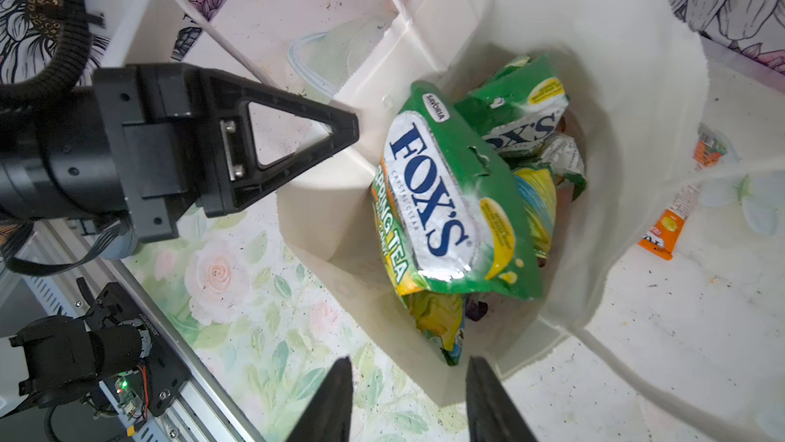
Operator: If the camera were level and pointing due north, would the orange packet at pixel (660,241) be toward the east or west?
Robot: East
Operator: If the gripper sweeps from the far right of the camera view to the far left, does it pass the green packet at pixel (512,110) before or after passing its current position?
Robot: Before
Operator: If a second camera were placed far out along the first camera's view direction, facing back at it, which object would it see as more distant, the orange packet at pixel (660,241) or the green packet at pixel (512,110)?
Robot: The green packet
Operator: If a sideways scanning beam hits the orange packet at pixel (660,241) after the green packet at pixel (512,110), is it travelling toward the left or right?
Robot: Right
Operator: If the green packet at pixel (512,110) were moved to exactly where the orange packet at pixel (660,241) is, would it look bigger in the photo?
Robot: No
